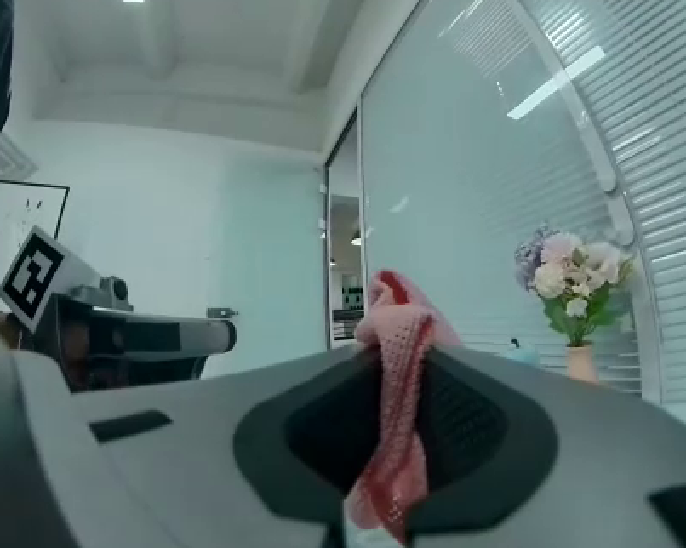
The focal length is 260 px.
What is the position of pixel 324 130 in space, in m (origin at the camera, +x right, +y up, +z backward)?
(-0.248, 1.479, -2.430)

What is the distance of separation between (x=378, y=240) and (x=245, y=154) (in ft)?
5.766

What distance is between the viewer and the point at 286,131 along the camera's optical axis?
2.358m

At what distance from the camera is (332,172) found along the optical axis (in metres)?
2.414

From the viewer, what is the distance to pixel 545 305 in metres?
0.311

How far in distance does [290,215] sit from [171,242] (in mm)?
999

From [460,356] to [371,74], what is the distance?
67.52 inches

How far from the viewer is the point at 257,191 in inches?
86.25

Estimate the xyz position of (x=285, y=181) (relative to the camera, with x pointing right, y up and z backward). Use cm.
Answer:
(-55.5, 82.8, -227.7)

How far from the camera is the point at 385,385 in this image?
0.339 feet

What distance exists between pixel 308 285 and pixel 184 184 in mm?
1366

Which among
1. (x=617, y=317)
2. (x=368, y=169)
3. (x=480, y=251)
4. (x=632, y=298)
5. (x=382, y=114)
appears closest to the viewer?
(x=632, y=298)

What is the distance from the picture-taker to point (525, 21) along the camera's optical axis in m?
0.329

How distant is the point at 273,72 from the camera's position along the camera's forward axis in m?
2.356

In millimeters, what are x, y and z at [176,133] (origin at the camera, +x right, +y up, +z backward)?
(-1628, 1198, -2049)

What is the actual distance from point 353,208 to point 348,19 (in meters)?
1.855

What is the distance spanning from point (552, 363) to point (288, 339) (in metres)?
1.905

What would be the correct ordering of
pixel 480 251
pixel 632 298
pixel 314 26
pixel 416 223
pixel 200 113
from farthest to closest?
pixel 200 113 → pixel 314 26 → pixel 416 223 → pixel 480 251 → pixel 632 298

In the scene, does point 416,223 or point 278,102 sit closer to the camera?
point 416,223

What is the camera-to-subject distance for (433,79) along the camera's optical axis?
0.732 metres

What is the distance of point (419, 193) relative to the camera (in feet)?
2.816

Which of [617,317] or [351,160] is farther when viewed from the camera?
[351,160]

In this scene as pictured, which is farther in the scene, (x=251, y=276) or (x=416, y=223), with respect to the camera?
(x=251, y=276)
